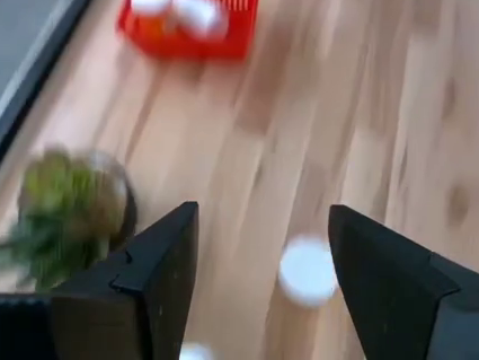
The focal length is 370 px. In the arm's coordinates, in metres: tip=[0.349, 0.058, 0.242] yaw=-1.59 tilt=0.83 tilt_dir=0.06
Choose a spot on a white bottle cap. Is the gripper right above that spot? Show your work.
White bottle cap: at (307, 270)
Going straight down, the gripper lands at: (270, 308)
Error right in the image ≈ 0.029 m
Error up in the image ≈ 0.020 m
Image right, in the arm's axes = (cos(yaw), sin(yaw)) = (cos(-1.59), sin(-1.59)) = (-0.019, -1.000)
Image up, in the arm's axes = (-sin(yaw), cos(yaw)) = (1.000, -0.019)
Move = error right × image right + error up × image up = 0.029 × (-0.019, -1.000) + 0.020 × (1.000, -0.019) = (0.019, -0.029) m
Goal = tip + move = (0.349, 0.058) + (0.019, -0.029) = (0.368, 0.029) m
Length of the move = √(0.019² + (-0.029)²) = 0.035 m
Lined up (within 0.02 m)? 0.035 ≥ 0.02, so no
